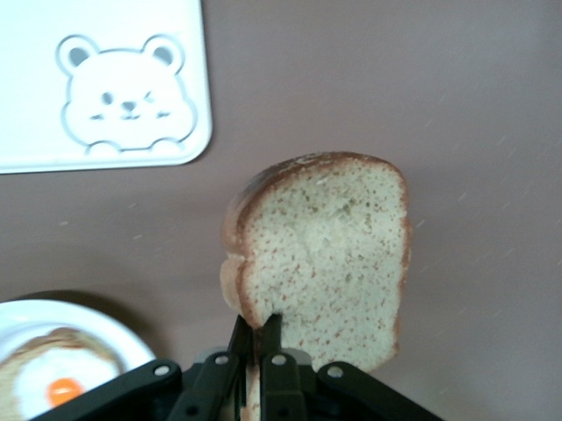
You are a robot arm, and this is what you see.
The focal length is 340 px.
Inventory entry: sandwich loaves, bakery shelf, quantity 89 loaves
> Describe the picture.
A black gripper is at a slice of bread above a grey-brown surface, with a white board showing a bear face and a plate of egg on bread nearby.
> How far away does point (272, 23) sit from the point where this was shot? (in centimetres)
30 cm
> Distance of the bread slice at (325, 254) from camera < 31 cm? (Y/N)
Y
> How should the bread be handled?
Gently, without squashing it
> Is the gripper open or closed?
Mostly closed
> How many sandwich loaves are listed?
The entry lists 89 loaves.
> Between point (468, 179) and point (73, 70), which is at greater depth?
point (468, 179)
